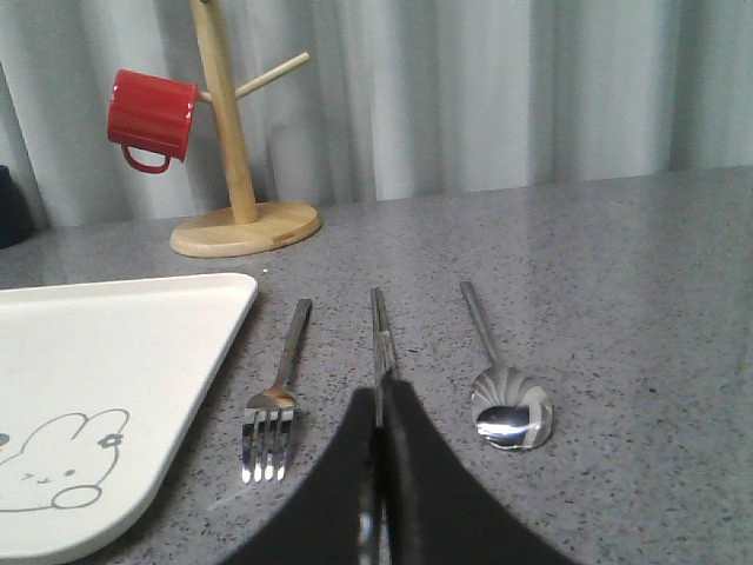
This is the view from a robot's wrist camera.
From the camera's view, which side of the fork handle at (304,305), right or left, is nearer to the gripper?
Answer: right
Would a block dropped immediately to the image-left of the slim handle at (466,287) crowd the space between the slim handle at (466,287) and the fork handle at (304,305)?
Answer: yes
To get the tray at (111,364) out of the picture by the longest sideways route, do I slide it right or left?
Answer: right
